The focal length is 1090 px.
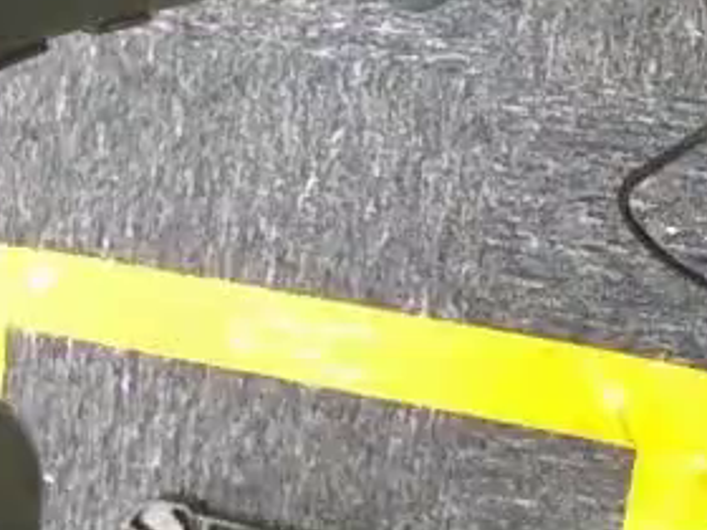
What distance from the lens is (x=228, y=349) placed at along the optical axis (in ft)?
2.57

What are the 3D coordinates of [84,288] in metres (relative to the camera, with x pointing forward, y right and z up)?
(0.825, -0.183, -0.017)

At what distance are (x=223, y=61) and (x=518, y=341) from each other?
0.28 meters

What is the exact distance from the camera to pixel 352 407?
749 mm

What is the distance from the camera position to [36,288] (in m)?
0.84

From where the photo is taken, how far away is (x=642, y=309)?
66.9 centimetres

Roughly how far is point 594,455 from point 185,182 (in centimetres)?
33.8

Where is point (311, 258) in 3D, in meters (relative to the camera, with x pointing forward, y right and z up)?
(0.757, -0.024, 0.004)

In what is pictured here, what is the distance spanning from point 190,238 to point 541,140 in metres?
0.26

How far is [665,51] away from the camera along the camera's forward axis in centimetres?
66.3

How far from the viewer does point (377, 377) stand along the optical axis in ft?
2.43

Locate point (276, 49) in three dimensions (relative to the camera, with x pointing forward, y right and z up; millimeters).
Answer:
(765, -48, 146)

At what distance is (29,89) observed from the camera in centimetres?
83.9

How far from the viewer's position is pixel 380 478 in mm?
743

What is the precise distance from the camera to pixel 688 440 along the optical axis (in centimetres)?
65.9
